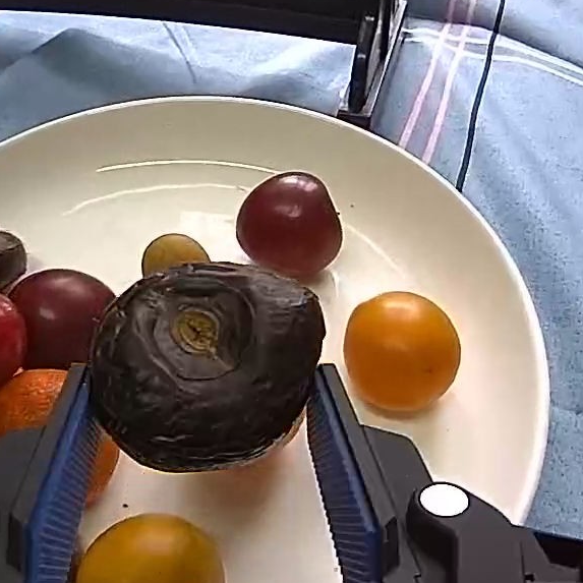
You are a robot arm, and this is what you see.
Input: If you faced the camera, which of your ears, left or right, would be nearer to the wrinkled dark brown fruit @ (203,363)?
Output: right
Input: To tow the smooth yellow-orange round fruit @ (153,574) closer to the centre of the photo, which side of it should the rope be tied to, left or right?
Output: right
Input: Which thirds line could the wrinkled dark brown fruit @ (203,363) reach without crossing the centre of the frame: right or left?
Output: left
